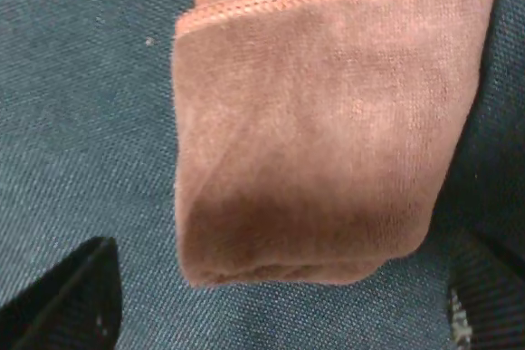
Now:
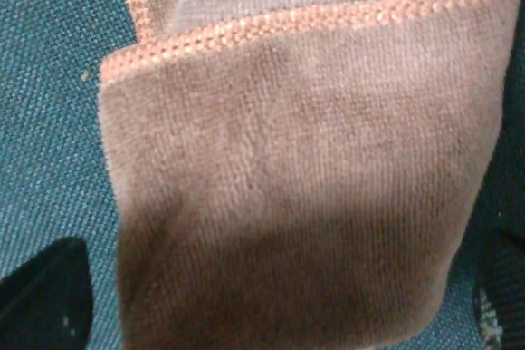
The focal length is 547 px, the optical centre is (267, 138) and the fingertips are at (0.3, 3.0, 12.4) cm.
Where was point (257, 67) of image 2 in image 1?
[299, 24]
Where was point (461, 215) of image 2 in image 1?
[444, 152]
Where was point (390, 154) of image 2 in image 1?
[394, 96]
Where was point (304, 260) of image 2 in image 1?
[322, 180]
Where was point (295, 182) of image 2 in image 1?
[320, 114]
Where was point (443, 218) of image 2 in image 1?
[430, 151]
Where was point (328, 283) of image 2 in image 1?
[339, 199]
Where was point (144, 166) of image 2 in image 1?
[208, 94]
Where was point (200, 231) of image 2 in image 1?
[248, 143]
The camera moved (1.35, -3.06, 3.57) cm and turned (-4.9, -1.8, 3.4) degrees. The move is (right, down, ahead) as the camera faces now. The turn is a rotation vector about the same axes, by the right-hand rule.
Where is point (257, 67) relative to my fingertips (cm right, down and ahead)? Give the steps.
Same point in image 1: (299, 24)
Lens distortion: small
Without the rotation = (299, 24) rotated by (4.9, 1.8, -3.4) degrees = (309, -28)
Disparity in y = -28 - 67 = -95 px
Pixels from centre = -28 - 138 = -166 px
Depth = (focal length * move down - pixels from centre * move ahead) / disparity = (547 * (-3.06) - (-166) * 3.57) / (-95) = (-1673.82 - (-592.62)) / (-95) = -1081.2 / (-95) = 11.4 cm
Right of the camera = (x - centre x) * depth / focal length = (257 - 267) * 11.4 / 547 = -0.2 cm
Down from the camera = (y - centre y) * depth / focal length = (67 - 138) * 11.4 / 547 = -1.5 cm
From the fingertips = (right, down, depth) - fingertips = (-0.2, -1.5, 11.4) - (0.3, 3.0, 12.4) = (-0.5, -4.5, -1.0) cm
Is that point where the fingertips would close? no
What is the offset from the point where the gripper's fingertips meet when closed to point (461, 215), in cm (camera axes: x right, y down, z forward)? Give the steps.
Same point in image 1: (444, 152)
Lens distortion: small
Without the rotation = (444, 152) rotated by (4.9, 1.8, -3.4) degrees = (463, 94)
Disparity in y = 94 - 215 = -121 px
Pixels from centre = 94 - 138 = -44 px
Depth = (focal length * move down - pixels from centre * move ahead) / disparity = (547 * (-3.06) - (-44) * 3.57) / (-121) = (-1673.82 - (-157.08)) / (-121) = -1516.74 / (-121) = 12.5 cm
Right of the camera = (x - centre x) * depth / focal length = (461 - 267) * 12.5 / 547 = 4.4 cm
Down from the camera = (y - centre y) * depth / focal length = (215 - 138) * 12.5 / 547 = 1.8 cm
From the fingertips = (right, down, depth) - fingertips = (4.4, 1.8, 12.5) - (0.3, 3.0, 12.4) = (4.1, -1.2, 0.1) cm
Is that point where the fingertips would close? maybe
